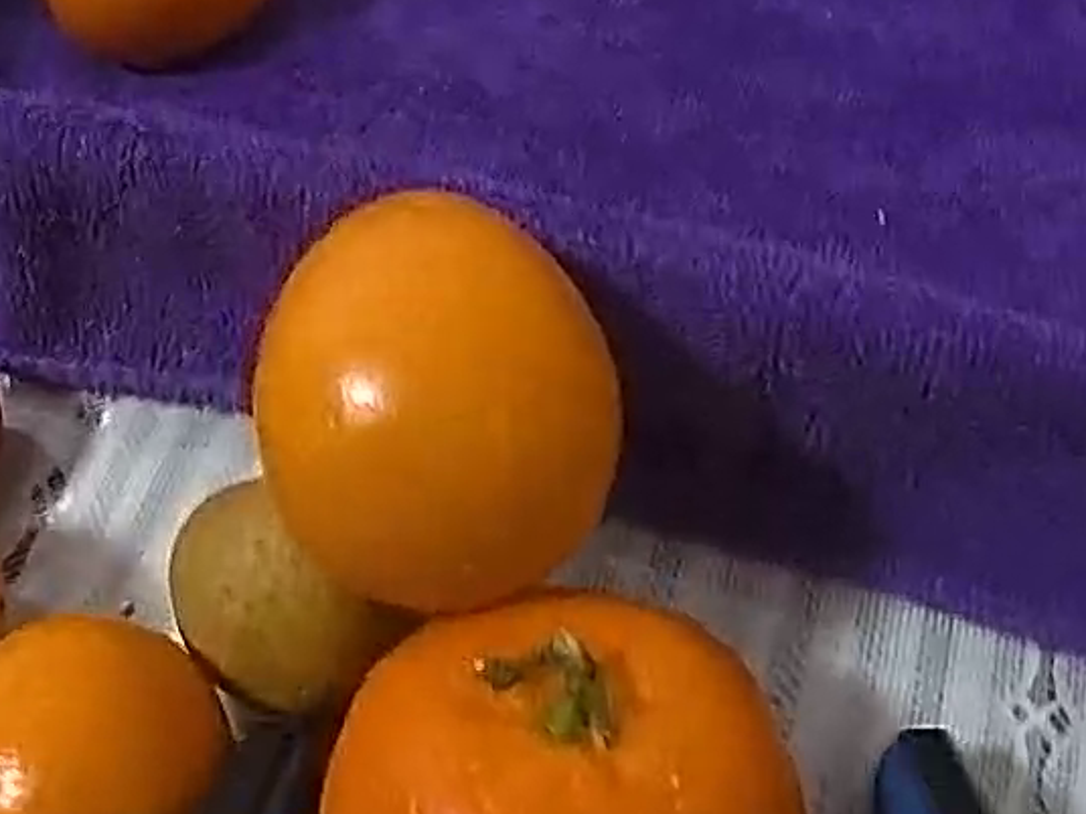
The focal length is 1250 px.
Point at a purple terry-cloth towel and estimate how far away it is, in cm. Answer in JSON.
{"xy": [849, 5], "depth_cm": 20.1}
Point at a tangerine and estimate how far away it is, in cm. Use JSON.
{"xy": [432, 397], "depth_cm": 9.7}
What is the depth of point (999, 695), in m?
0.130
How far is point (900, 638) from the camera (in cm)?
13.5
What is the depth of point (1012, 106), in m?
0.184
